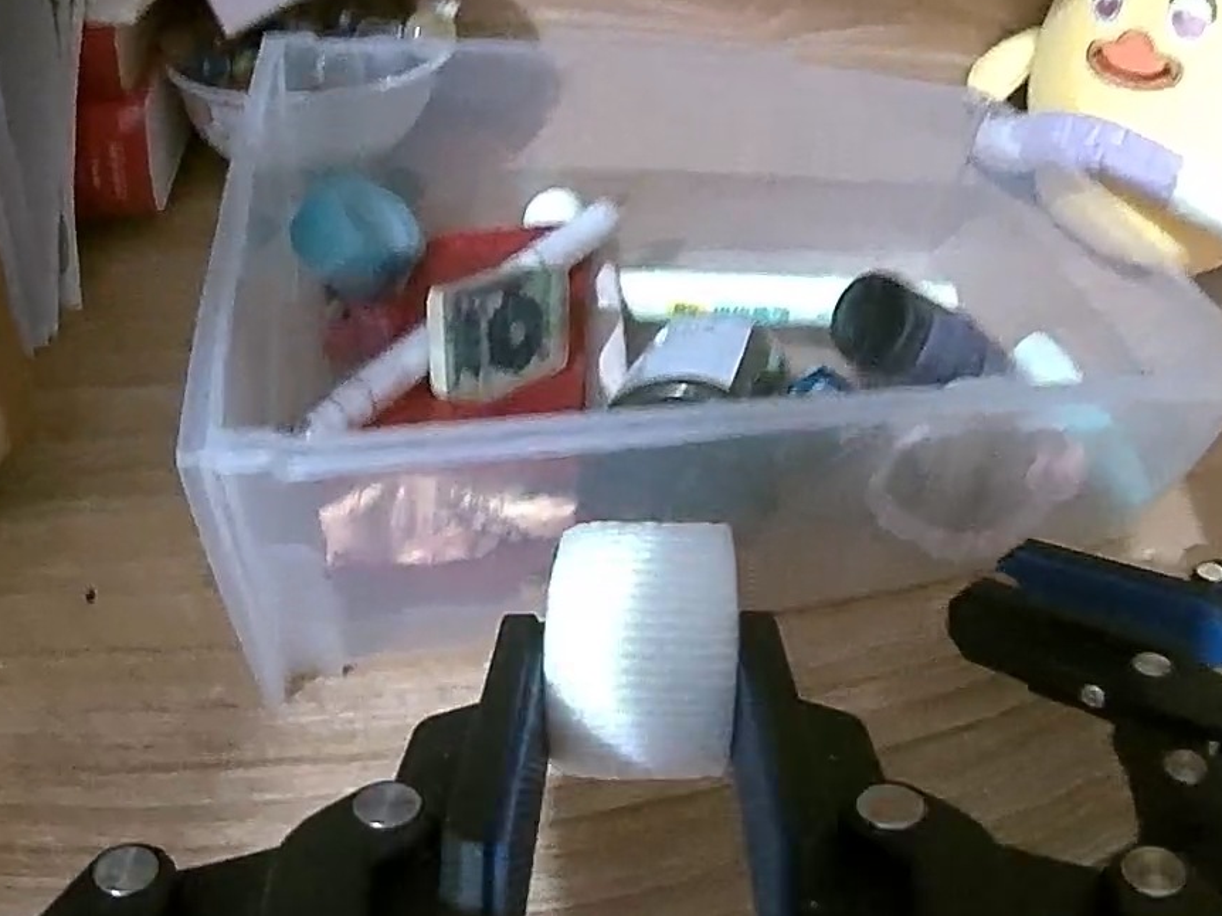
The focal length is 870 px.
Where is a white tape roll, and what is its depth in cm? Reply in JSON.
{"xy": [638, 660], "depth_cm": 10.7}
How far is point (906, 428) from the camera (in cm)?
16.0
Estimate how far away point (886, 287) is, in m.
0.219
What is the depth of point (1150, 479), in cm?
22.1
